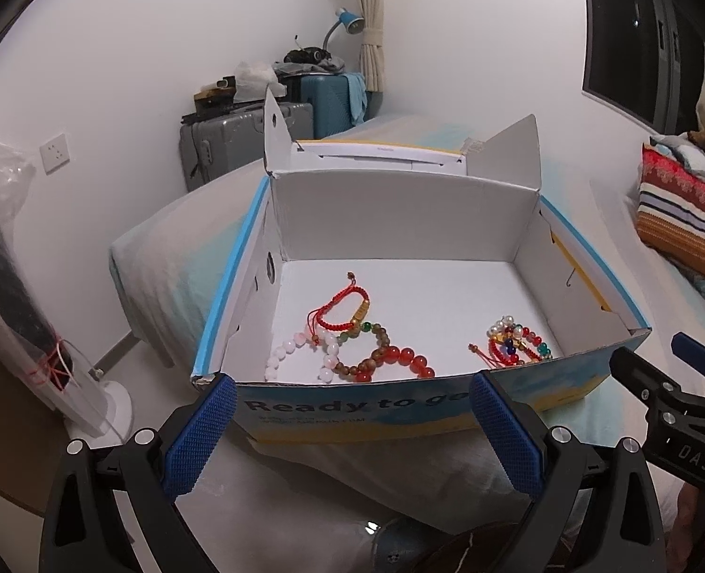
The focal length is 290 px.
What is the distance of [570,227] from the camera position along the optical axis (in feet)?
0.819

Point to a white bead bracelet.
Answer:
(302, 354)

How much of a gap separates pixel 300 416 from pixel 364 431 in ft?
0.165

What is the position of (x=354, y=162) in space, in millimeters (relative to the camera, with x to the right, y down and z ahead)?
(4, -227, 499)

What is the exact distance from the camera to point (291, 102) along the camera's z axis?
38.29 inches

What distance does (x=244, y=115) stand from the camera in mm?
703

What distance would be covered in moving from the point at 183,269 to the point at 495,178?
1.636 ft

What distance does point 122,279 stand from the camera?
412 millimetres

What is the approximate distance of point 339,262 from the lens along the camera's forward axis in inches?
14.12

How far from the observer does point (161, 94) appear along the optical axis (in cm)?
62.1

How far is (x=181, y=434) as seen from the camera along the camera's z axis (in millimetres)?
65

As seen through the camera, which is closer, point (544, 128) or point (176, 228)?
point (176, 228)

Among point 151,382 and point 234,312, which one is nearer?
point 234,312

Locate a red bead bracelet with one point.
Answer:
(405, 361)

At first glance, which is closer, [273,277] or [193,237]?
[273,277]

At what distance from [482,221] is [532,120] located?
0.178 metres

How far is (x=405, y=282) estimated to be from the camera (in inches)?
13.31

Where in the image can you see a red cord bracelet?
(336,310)

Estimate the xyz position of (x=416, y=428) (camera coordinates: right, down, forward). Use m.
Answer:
(0.045, 0.100, 0.184)

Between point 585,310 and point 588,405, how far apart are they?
0.102 m

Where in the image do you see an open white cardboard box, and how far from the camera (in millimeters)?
(402, 213), 324 millimeters

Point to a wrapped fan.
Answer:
[48,366]
